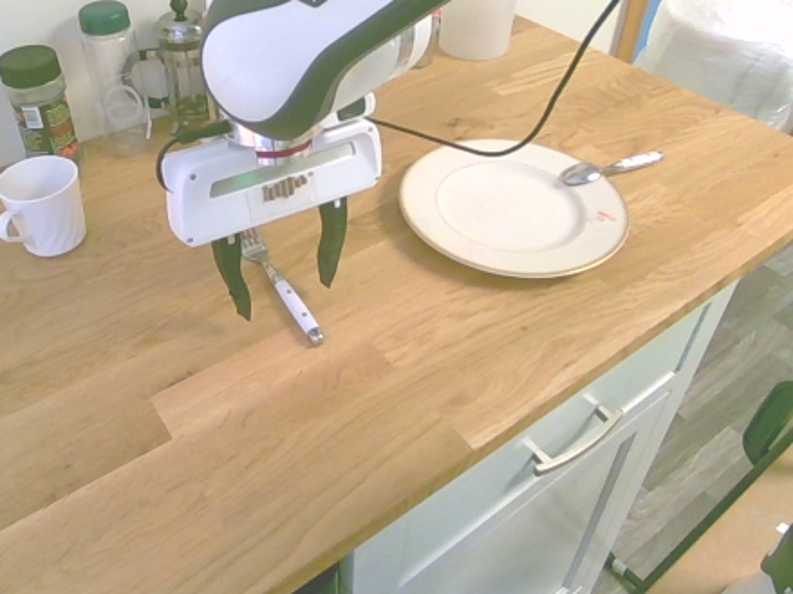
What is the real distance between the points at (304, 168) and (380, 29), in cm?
25.5
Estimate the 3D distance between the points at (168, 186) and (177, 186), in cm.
1.4
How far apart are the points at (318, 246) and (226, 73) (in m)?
0.30
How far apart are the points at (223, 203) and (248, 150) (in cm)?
4.9
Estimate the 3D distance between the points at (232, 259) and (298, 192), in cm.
8.3
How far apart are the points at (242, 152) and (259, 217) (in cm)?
6.4
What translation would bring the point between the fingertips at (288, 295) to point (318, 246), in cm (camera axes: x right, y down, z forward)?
3.0, -4.7, 0.3
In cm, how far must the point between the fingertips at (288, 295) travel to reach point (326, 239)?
6.8
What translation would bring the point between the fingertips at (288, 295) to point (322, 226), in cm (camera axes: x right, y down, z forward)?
3.3, -6.7, -1.7
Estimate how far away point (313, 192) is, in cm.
62.9
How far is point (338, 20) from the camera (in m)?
0.38
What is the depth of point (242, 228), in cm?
61.5
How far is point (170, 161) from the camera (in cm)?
56.4
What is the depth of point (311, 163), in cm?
62.0
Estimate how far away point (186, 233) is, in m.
0.58
